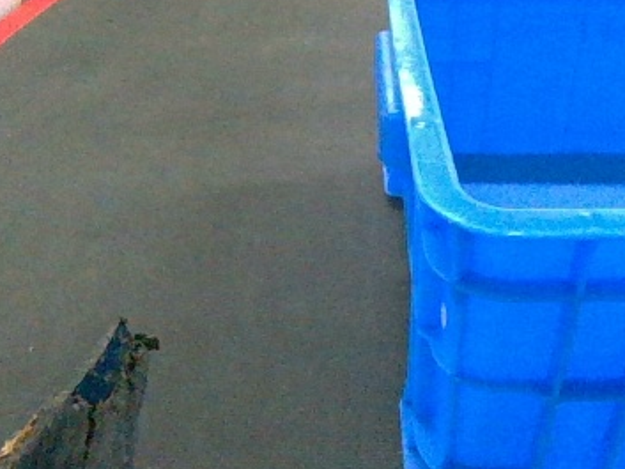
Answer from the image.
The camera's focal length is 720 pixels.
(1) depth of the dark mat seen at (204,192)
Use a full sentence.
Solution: In camera coordinates, the dark mat seen at (204,192) has a depth of 54.7 centimeters.
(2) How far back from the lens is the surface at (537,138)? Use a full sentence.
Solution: In this image, the depth of the surface at (537,138) is roughly 54.1 centimeters.
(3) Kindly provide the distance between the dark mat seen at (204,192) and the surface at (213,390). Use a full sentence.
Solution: A straight line from the dark mat seen at (204,192) to the surface at (213,390) would be 20.1 centimeters long.
